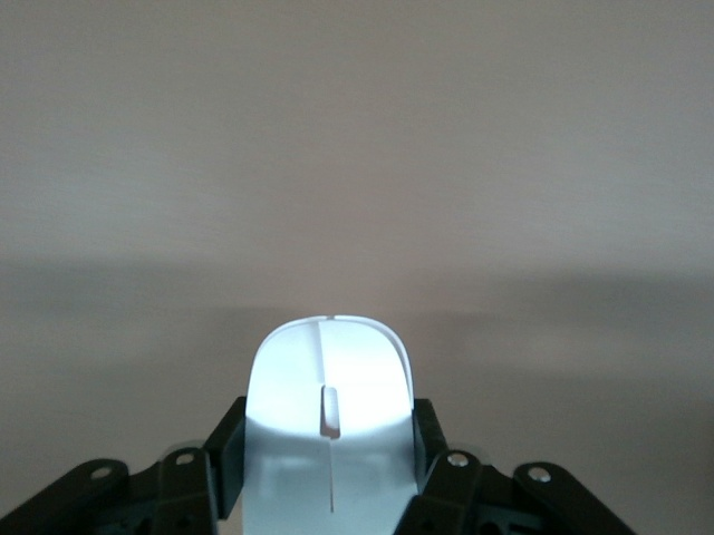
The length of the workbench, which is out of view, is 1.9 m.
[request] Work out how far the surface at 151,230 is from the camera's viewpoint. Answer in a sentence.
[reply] The surface at 151,230 sits about 24.0 cm away.
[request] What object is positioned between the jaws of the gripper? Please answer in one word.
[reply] Mouse
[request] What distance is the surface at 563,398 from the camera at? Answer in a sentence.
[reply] The camera is 23.9 cm from the surface at 563,398.
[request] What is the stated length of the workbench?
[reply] 1.9 m
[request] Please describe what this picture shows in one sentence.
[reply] The picture shows a pale computer mouse, brightly lit across its upper part, between two black gripper fingers against a plain greyish-brown background.
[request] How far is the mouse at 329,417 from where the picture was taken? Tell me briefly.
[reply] Close to 13.0 cm.
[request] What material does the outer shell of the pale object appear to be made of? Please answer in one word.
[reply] Plastic
